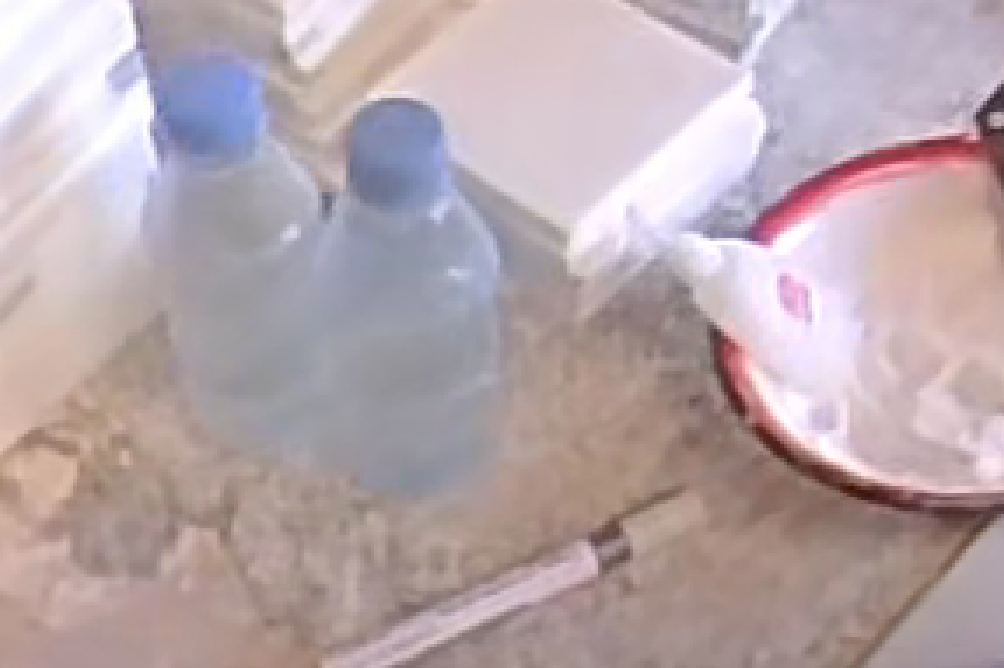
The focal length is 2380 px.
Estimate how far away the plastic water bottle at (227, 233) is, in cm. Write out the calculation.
Opposite edges: (237, 55), (237, 451)
True size: about 13.6 cm
Size in pixels = 451 - 55 = 396 px
Distance = focal length * true size / size in pixels = 2380 * 13.6 / 396 = 81.7 cm
